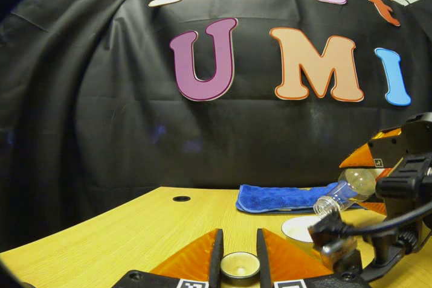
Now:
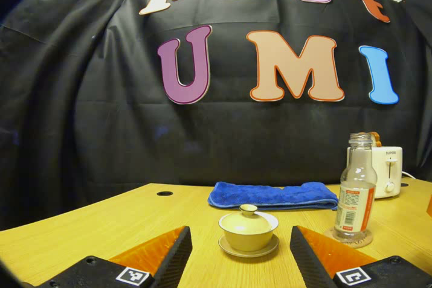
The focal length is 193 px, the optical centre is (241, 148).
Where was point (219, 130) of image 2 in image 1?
[239, 129]
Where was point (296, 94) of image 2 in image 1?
[320, 93]
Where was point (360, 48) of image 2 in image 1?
[376, 50]
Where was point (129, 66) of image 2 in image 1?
[138, 59]
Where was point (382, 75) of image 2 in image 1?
[396, 77]
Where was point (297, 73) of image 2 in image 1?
[320, 72]
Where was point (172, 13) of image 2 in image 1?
[186, 6]
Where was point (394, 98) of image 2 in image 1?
[407, 99]
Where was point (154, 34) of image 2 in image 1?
[165, 27]
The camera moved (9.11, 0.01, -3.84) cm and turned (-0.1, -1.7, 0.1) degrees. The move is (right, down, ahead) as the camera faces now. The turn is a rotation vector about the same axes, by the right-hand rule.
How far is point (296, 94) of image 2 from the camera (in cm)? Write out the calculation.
Same point in image 1: (320, 93)
Lens distortion: too large to triangulate
Estimated depth: about 62.3 cm
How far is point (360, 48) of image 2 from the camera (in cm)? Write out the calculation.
Same point in image 1: (376, 50)
Lens distortion: too large to triangulate
Estimated depth: about 57.9 cm
